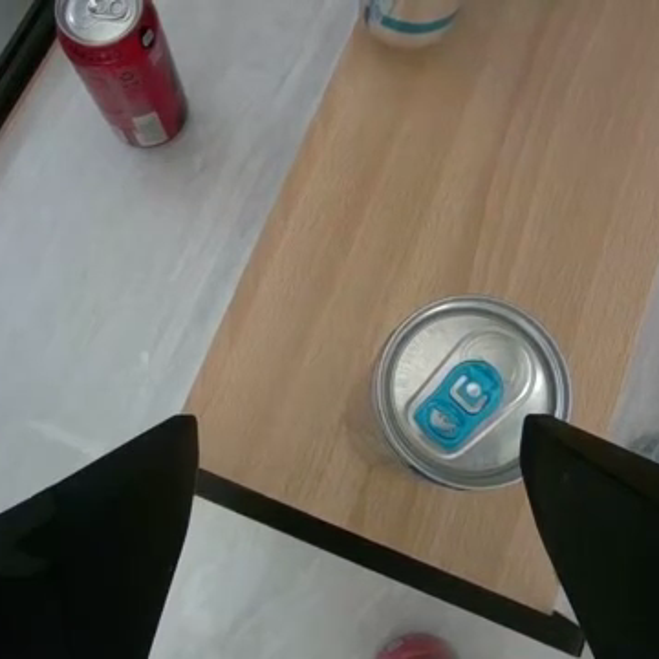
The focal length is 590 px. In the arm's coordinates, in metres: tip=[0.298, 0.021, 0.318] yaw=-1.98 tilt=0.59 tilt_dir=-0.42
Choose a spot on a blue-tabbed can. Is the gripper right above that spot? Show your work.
Blue-tabbed can: at (473, 392)
Going straight down, the gripper lands at: (320, 463)
Error right in the image ≈ 0.036 m
Error up in the image ≈ 0.016 m
Image right, in the arm's axes = (cos(yaw), sin(yaw)) = (cos(-1.98), sin(-1.98)) = (-0.398, -0.917)
Image up, in the arm's axes = (-sin(yaw), cos(yaw)) = (0.917, -0.398)
Move = error right · image right + error up · image up = 0.036 · (-0.398, -0.917) + 0.016 · (0.917, -0.398) = (0.000, -0.039) m
New position = tip + move = (0.298, 0.021) + (0.000, -0.039) = (0.298, -0.018) m
Distance to move = √(0.000² + (-0.039)²) = 0.039 m
Lined up (within 0.02 m)? 0.039 ≥ 0.02, so no
